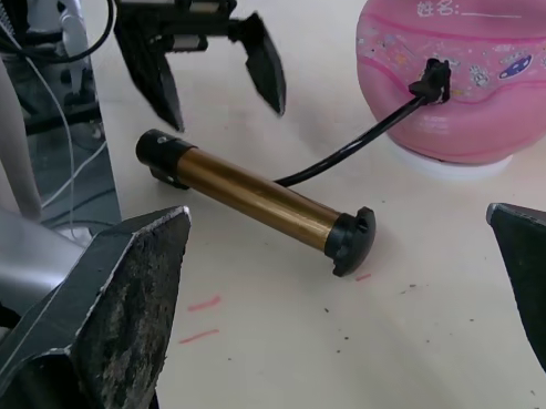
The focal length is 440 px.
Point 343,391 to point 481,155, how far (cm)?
20 cm
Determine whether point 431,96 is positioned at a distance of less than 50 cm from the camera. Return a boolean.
true
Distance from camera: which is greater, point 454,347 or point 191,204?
point 191,204
